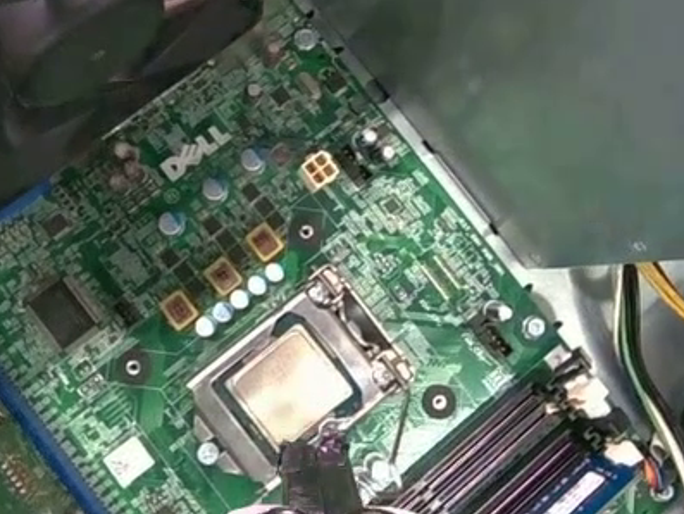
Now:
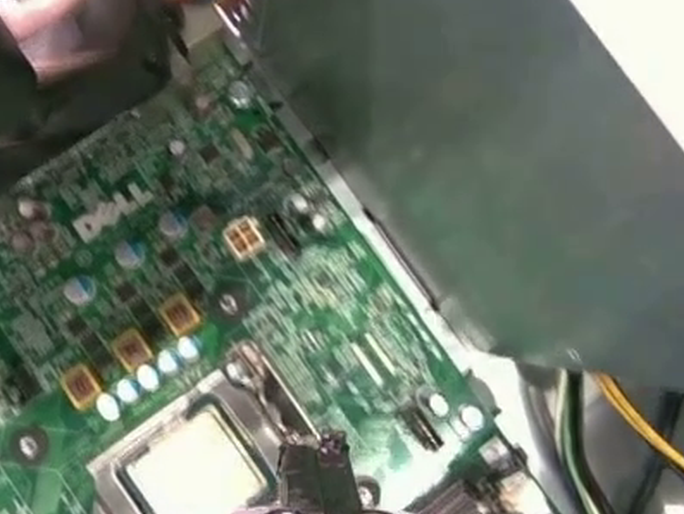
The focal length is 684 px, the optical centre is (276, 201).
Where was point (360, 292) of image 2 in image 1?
[427, 217]
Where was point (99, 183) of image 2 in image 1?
[182, 127]
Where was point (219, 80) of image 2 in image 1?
[286, 28]
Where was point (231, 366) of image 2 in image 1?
[313, 289]
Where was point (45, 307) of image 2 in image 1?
[140, 242]
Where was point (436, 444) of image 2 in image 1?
[506, 351]
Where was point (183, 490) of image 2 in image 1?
[277, 399]
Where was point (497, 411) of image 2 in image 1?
[558, 323]
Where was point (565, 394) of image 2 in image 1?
[622, 300]
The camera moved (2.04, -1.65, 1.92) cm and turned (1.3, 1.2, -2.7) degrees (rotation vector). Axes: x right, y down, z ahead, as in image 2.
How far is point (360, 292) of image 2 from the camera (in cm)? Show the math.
Match in image 1: (427, 217)
Lens distortion: small
Without the rotation = (427, 217) rotated by (-1.3, -1.2, 2.7) degrees = (411, 239)
Parallax in y = 239 - 292 = -53 px
Pixels from centre = 239 - 201 = 38 px
Depth = (focal length × move down - pixels from centre × move ahead) / parallax = (684 × (-1.65) - 38 × 1.92) / (-53) = (-1128.6 - 72.96) / (-53) = -1201.56 / (-53) = 22.7 cm
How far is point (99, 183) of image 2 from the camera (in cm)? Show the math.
Match in image 1: (182, 127)
Lens distortion: small
Without the rotation = (182, 127) rotated by (-1.3, -1.2, 2.7) degrees = (171, 138)
Parallax in x = 171 - 99 = 72 px
Pixels from centre = 171 - 276 = -105 px
Depth = (focal length × move right - pixels from centre × move ahead) / parallax = (684 × 2.04 - (-105) × 1.92) / 72 = (1395.36 - (-201.6)) / 72 = 1596.96 / 72 = 22.2 cm
